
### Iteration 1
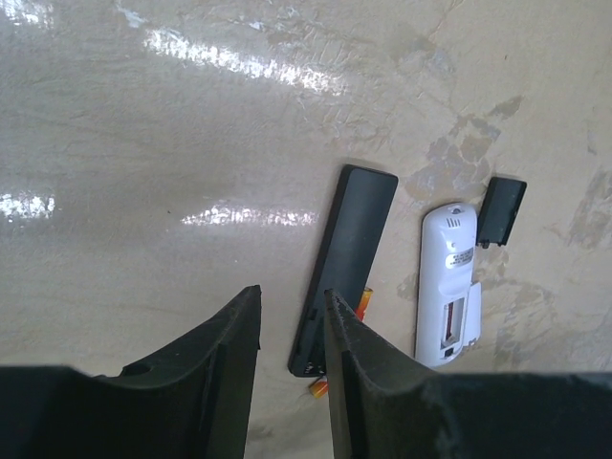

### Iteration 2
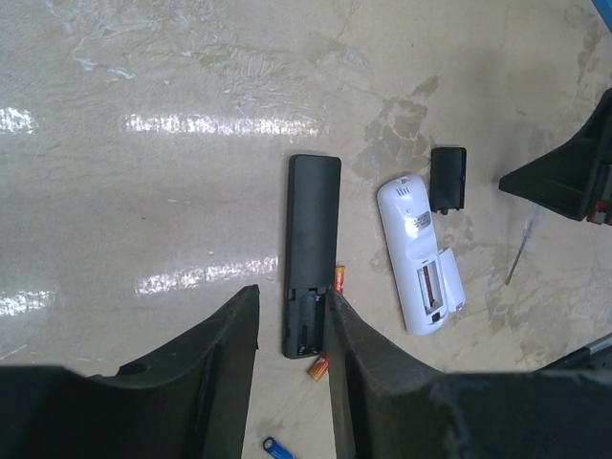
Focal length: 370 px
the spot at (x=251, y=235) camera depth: 25.5 cm
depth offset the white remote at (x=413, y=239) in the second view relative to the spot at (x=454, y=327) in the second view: -7.6 cm
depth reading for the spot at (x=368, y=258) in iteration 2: 30.7 cm
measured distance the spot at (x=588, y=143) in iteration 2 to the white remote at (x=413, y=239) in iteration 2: 15.0 cm
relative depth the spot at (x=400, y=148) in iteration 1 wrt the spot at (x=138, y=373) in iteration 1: 17.4 cm
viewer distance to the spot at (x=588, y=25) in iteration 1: 27.9 cm
